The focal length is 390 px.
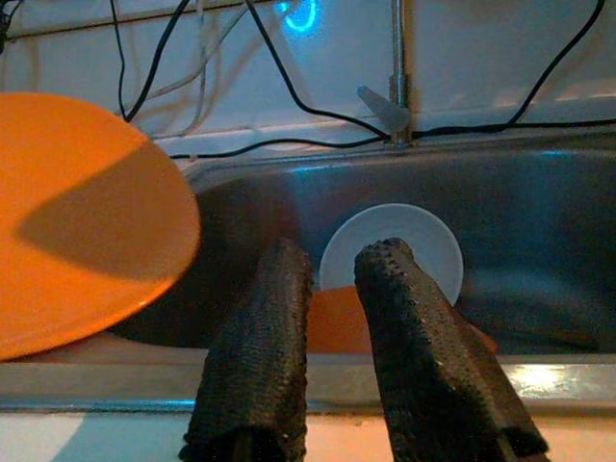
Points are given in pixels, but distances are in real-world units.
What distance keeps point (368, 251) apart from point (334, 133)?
18.88 inches

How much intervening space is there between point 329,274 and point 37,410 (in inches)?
13.46

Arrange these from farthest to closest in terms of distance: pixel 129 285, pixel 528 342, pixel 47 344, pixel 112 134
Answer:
1. pixel 528 342
2. pixel 112 134
3. pixel 129 285
4. pixel 47 344

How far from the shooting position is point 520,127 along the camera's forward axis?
1.707 feet

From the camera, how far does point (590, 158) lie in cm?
41.8

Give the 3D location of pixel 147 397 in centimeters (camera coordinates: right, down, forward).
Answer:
(-6.7, 7.1, 15.9)

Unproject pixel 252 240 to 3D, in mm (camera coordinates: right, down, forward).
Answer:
(-70, 15, 494)

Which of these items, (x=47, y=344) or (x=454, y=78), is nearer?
(x=47, y=344)

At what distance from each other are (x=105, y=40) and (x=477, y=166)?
534 mm

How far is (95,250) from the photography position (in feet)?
0.75

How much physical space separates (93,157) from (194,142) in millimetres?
320

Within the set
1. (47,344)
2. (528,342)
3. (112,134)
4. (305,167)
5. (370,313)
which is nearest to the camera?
(370,313)

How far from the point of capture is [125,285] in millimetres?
215

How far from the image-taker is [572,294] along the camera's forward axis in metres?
0.43

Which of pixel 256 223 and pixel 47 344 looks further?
pixel 256 223

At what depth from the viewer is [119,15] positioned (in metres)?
0.51

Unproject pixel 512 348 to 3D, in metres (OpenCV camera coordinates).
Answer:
(0.225, 0.132, 0.417)

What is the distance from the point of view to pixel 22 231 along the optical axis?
0.739 feet

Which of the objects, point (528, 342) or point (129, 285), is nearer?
point (129, 285)

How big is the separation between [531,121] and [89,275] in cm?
55.6

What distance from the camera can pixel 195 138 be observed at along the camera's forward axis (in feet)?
1.93

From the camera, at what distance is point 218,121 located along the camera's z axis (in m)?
0.58

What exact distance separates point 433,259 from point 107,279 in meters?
0.34
